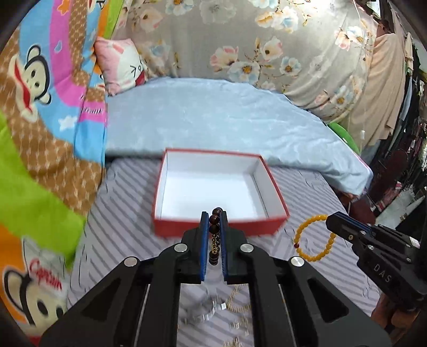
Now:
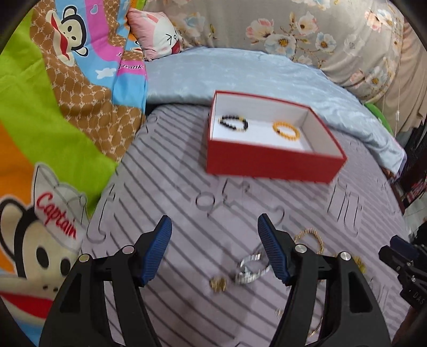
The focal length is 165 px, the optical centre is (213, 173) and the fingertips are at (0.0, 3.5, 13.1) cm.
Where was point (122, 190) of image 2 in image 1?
[91, 252]
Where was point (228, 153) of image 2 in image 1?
[171, 226]
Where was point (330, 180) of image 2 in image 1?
[275, 230]
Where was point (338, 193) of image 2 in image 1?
[283, 241]
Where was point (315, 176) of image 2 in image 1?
[259, 231]
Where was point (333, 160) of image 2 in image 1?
[273, 220]
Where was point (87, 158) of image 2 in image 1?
[59, 220]
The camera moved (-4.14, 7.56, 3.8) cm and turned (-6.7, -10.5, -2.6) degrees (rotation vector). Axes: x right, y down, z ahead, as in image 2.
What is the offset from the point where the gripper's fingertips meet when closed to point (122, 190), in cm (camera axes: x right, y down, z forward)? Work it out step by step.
Same point in image 1: (91, 252)
Lens distortion: too large to triangulate
Depth by eye ≈ 21.2 cm
Right of the camera ≈ -13.3 cm
Down from the camera ≈ 2.5 cm
From the fingertips = (right, down, depth) - fingertips = (-13.3, 2.5, 21.2) - (0.0, 3.5, 13.1) = (-13.3, -1.0, 8.1) cm
Is that point where the fingertips would close? no
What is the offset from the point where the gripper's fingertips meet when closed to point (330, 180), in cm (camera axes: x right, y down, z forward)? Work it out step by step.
Same point in image 1: (275, 230)
Lens distortion: too large to triangulate
Depth by eye ≈ 23.9 cm
Right of the camera ≈ 20.9 cm
Down from the camera ≈ 1.2 cm
From the fingertips = (right, down, depth) - fingertips = (20.9, 1.2, 23.9) - (0.0, 3.5, 13.1) = (20.9, -2.3, 10.8) cm
Is that point where the fingertips would close? no
